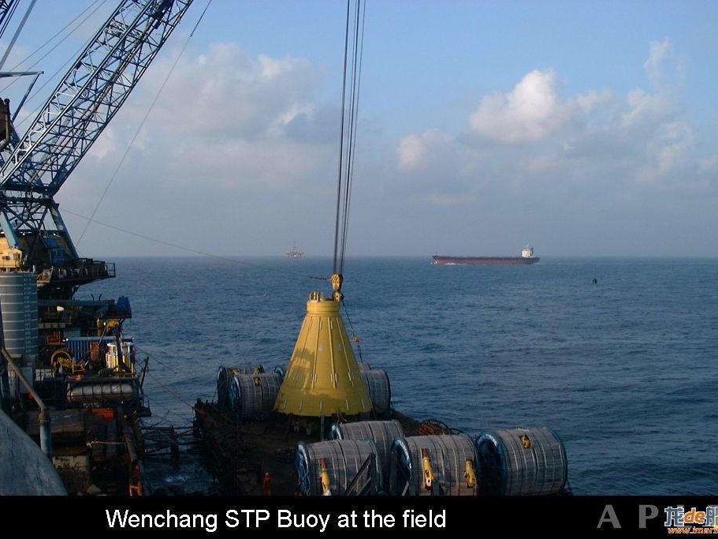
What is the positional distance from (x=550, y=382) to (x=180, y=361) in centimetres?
3167

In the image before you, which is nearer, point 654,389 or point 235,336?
point 654,389

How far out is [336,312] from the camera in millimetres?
24020

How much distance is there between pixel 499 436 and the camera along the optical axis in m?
18.9

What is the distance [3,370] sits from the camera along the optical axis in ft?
70.6

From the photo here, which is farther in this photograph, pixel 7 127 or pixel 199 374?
pixel 199 374

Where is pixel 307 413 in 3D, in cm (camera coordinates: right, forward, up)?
(-177, 2309, -497)

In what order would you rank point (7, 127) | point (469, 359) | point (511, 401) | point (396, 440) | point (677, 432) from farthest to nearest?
point (469, 359)
point (511, 401)
point (677, 432)
point (7, 127)
point (396, 440)

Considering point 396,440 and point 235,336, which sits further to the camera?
point 235,336

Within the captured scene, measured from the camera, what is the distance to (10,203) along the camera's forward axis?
5254 centimetres

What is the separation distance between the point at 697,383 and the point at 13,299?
46.2 meters

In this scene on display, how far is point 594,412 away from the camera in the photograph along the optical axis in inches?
1699

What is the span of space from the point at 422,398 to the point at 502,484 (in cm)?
2940

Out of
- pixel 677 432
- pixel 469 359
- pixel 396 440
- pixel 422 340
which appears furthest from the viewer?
pixel 422 340

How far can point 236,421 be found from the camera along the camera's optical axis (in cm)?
2546

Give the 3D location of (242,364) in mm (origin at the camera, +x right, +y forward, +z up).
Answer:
(-10107, 57928, -8198)

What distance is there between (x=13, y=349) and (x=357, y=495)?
21034 mm

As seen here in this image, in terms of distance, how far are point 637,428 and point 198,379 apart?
31.0m

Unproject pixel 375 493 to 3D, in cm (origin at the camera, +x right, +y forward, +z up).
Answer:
(42, 1692, -564)

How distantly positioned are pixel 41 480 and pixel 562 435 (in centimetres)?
3365

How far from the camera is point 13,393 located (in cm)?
2443

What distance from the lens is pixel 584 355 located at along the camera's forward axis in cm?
6263

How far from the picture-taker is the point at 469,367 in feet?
192
